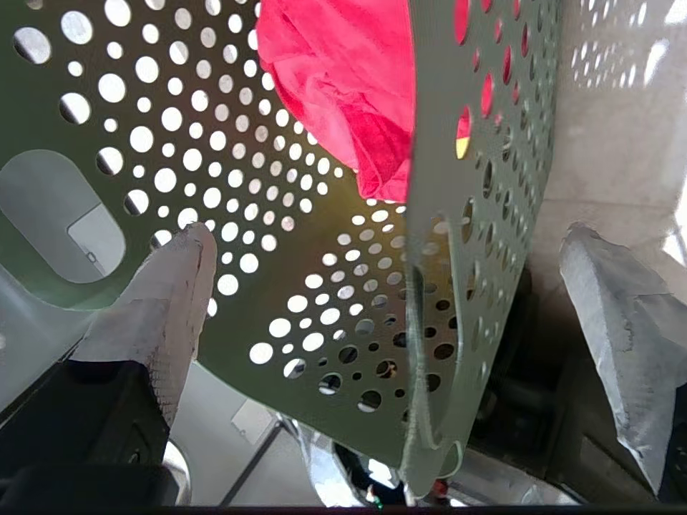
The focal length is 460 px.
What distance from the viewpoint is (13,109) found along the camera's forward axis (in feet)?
0.893

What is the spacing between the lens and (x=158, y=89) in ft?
1.117

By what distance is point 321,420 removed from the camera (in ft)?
1.261

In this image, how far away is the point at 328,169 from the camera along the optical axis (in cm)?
51.2

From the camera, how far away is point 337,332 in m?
0.443

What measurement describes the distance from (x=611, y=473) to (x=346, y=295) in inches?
11.31

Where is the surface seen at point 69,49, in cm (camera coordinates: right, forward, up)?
(-17.0, 28.6, 12.9)

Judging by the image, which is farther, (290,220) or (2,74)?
(290,220)

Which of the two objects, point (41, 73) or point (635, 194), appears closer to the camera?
point (41, 73)

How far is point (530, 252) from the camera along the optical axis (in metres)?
0.546

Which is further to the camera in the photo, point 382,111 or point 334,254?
point 334,254

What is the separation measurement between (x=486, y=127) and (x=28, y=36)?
26.4 cm

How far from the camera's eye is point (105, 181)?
32.5cm

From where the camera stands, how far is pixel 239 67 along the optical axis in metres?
0.393

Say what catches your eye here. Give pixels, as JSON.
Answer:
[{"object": "basket wall", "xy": [449, 272]}]

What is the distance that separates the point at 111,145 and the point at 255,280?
182 millimetres

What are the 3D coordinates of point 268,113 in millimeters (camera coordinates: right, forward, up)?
(-71, 431, 134)

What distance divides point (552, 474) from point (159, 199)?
390 mm
